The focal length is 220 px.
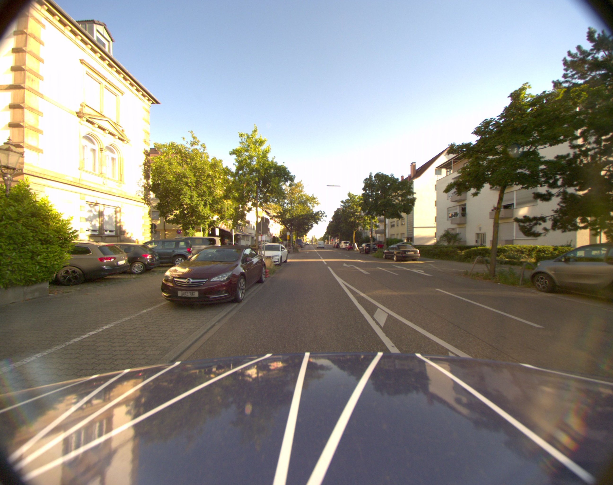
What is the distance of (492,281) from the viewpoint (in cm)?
862

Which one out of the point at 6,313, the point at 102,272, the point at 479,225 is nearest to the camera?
the point at 6,313

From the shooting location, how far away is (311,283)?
8.71 metres

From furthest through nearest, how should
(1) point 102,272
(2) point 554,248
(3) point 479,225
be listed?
(3) point 479,225
(2) point 554,248
(1) point 102,272

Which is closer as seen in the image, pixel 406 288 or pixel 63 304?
pixel 63 304

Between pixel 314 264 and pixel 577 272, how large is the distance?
12.0 meters

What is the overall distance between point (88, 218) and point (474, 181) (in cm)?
2107

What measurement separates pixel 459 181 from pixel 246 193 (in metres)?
10.2

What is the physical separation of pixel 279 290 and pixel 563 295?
29.7 ft

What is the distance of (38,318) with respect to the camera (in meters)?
4.53

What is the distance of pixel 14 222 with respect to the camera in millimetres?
4938

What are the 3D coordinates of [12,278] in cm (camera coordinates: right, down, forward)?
(-671, 76, 490)

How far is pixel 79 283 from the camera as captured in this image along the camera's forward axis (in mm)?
7172

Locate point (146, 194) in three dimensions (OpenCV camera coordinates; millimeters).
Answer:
(-12672, -3936, 16952)

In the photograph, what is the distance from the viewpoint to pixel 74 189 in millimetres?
11729

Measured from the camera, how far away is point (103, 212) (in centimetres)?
1371

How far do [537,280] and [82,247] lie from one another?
1521cm

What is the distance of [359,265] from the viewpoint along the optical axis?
1469 cm

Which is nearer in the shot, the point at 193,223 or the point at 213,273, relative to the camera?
the point at 213,273

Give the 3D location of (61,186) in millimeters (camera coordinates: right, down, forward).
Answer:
(-12717, -2986, 11119)

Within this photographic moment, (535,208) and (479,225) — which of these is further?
(479,225)

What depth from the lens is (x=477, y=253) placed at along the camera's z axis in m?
15.3

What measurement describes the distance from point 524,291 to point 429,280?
9.64ft
